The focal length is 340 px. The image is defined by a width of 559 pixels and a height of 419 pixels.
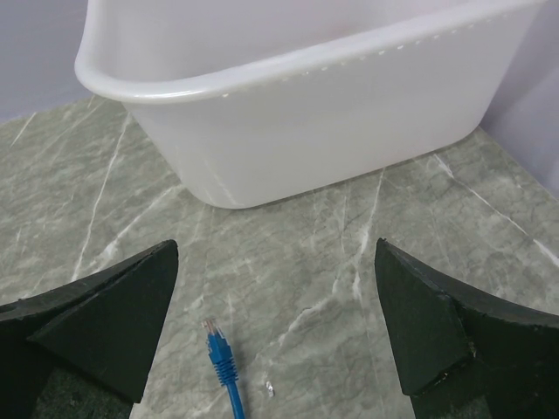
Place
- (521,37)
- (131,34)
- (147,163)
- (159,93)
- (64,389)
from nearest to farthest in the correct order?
1. (64,389)
2. (159,93)
3. (521,37)
4. (131,34)
5. (147,163)

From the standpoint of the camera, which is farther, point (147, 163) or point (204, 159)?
point (147, 163)

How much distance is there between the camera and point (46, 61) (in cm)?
42.2

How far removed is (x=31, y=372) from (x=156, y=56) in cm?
34.9

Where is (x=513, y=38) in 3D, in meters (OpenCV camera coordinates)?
(0.147, -0.109, 0.220)

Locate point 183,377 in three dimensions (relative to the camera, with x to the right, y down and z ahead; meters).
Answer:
(-0.070, 0.116, 0.232)

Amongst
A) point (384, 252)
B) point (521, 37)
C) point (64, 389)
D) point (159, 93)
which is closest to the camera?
point (64, 389)

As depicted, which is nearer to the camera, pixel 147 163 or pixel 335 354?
pixel 335 354

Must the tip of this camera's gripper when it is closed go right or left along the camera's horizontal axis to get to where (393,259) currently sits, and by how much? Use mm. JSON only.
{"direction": "right", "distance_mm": 44}

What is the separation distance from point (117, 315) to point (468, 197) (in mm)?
280

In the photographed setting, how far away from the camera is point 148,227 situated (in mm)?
314

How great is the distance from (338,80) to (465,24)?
0.075 metres

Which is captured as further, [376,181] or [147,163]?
[147,163]

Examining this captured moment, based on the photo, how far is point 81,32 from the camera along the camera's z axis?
0.409 meters

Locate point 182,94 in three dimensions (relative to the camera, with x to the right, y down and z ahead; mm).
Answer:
(-54, -58, 177)

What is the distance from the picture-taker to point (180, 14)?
0.367 m

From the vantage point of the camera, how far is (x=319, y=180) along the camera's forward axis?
297mm

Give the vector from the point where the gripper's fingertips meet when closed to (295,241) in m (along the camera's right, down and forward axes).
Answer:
(0.013, 0.009, 0.136)

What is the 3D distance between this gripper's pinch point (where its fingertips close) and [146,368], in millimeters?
65

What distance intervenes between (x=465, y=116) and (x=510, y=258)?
0.120 metres

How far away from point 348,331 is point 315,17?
1.208 ft

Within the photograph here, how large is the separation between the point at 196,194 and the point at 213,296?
3.47 inches

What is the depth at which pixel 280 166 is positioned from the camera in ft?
0.872

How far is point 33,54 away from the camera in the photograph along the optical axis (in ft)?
1.353

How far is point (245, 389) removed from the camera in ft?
0.729

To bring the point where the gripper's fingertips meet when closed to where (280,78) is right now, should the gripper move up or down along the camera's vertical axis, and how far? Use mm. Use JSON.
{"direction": "up", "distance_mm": 86}

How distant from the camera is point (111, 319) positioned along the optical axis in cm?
9.4
